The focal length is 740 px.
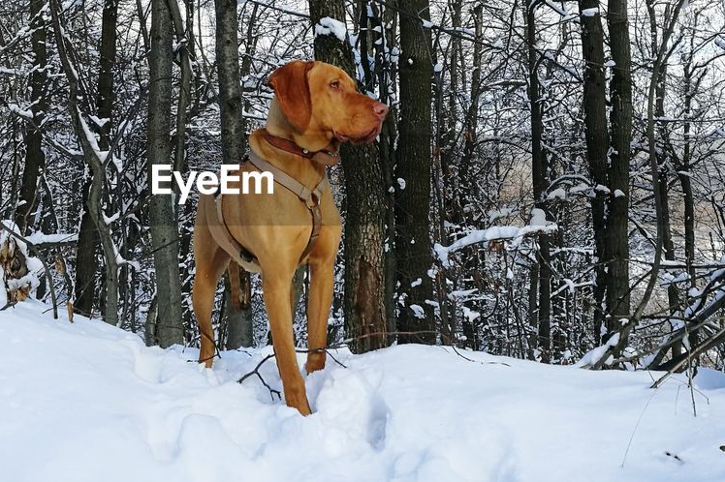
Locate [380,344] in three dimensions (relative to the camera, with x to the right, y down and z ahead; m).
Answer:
(0.11, 0.69, 5.06)

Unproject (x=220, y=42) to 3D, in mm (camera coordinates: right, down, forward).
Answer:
(-931, -1305, 4679)

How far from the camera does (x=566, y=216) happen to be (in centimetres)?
1720

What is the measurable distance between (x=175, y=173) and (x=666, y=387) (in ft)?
15.2

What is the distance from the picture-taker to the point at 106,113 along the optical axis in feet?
35.6

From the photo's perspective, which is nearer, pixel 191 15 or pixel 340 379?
pixel 340 379

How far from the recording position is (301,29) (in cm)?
1144

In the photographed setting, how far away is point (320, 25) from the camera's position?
537 centimetres

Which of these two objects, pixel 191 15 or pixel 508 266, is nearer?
pixel 191 15

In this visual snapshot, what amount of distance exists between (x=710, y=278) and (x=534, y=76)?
6.73 m

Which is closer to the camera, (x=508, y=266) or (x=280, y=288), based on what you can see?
(x=280, y=288)

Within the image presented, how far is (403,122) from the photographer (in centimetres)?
763

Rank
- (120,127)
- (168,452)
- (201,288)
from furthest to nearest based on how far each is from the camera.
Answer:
(120,127) > (201,288) > (168,452)

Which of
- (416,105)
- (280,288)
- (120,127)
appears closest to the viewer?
(280,288)

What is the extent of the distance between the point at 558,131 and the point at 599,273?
650 centimetres

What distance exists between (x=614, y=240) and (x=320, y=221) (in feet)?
25.5

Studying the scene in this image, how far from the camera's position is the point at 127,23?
13360mm

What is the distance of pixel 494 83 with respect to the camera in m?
13.3

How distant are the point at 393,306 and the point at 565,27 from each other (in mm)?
8325

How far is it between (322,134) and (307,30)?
360 cm

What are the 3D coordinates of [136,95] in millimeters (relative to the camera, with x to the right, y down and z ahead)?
(-3746, -2409, 11781)

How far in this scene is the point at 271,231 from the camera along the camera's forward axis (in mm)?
2928

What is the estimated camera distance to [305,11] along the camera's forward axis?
1261cm
